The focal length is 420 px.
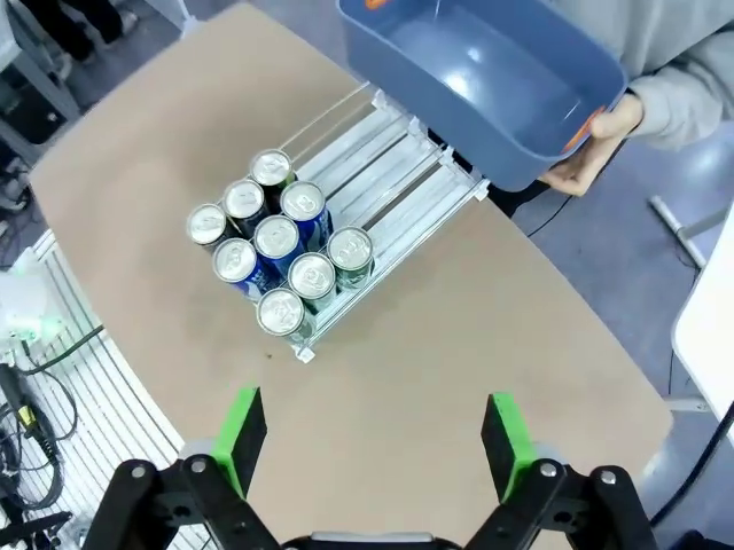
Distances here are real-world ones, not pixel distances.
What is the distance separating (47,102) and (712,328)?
2367 millimetres

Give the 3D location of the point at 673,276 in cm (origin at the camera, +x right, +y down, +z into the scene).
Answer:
(143.5, -4.1, 155.3)

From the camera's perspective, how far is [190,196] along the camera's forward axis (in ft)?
2.021

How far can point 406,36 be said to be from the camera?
0.441m

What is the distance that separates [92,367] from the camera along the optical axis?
68.4 centimetres

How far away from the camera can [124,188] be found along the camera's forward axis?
61.9 cm

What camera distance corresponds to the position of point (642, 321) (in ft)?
4.956

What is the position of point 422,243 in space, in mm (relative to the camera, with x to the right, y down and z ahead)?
(83, -62, 605)

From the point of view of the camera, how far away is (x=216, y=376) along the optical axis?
22.13 inches

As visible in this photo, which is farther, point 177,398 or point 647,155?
point 647,155

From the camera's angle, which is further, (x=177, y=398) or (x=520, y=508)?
(x=177, y=398)

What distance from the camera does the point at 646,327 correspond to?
1.506m

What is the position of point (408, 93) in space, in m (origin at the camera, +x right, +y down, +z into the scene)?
(0.043, -0.196, 0.389)

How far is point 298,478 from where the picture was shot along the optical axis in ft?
1.759

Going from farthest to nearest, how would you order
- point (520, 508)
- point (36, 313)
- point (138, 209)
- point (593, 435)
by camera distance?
point (36, 313) → point (138, 209) → point (593, 435) → point (520, 508)

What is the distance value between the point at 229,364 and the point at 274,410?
0.303 ft

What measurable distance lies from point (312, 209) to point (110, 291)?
1.264ft

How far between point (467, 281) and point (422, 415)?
0.204 metres

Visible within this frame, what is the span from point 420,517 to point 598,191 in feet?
5.326

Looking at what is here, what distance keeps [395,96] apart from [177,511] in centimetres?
42.7

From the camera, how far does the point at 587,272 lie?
5.051 feet

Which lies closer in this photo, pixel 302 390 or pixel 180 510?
pixel 180 510

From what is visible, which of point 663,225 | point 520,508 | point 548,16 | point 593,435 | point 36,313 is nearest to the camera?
point 520,508
